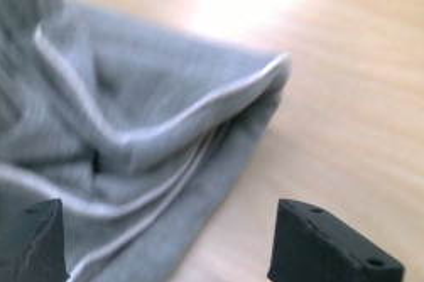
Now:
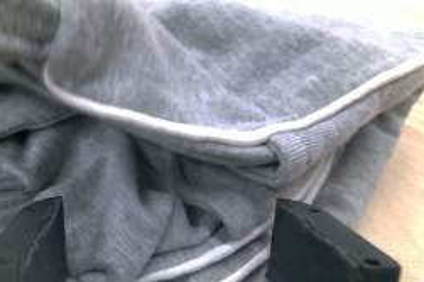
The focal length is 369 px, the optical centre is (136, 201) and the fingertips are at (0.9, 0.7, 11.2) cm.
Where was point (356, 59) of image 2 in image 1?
[199, 79]
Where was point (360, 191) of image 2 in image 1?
[218, 183]
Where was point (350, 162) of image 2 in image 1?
[217, 157]
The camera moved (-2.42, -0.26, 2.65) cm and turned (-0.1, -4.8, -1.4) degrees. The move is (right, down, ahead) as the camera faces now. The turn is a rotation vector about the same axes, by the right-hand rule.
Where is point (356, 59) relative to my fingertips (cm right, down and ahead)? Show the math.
In image 1: (199, 79)
Lens distortion: small
With the camera's turn undone = (199, 79) rotated by (0.1, 4.8, 1.4) degrees = (234, 78)
Disparity in x = 234 − 356 = -122 px
Pixels from centre = 234 − 136 = 98 px
Depth = (focal length × move right − pixels from centre × move ahead) ÷ disparity = (369 × (-2.42) − 98 × 2.65) ÷ (-122) = (-892.98 − 259.7) ÷ (-122) = -1152.68 ÷ (-122) = 9.4 cm
Right of the camera = (x − centre x) × depth ÷ focal length = (356 − 136) × 9.4 ÷ 369 = 5.6 cm
Down from the camera = (y − centre y) × depth ÷ focal length = (59 − 201) × 9.4 ÷ 369 = -3.6 cm
Offset = (right, down, depth) − fingertips = (5.6, -3.6, 9.4) − (0.9, 0.7, 11.2) = (4.7, -4.3, -1.8) cm
Between the fingers? no
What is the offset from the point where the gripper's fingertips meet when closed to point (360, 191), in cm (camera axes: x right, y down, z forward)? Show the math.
In image 1: (218, 183)
Lens distortion: small
With the camera's turn undone = (218, 183) rotated by (0.1, 4.8, 1.4) degrees = (252, 184)
Disparity in x = 252 − 360 = -108 px
Pixels from centre = 252 − 136 = 116 px
Depth = (focal length × move right − pixels from centre × move ahead) ÷ disparity = (369 × (-2.42) − 116 × 2.65) ÷ (-108) = (-892.98 − 307.4) ÷ (-108) = -1200.38 ÷ (-108) = 11.1 cm
Right of the camera = (x − centre x) × depth ÷ focal length = (360 − 136) × 11.1 ÷ 369 = 6.7 cm
Down from the camera = (y − centre y) × depth ÷ focal length = (191 − 201) × 11.1 ÷ 369 = -0.3 cm
Offset = (right, down, depth) − fingertips = (6.7, -0.3, 11.1) − (0.9, 0.7, 11.2) = (5.8, -1.0, -0.1) cm
Between the fingers? no
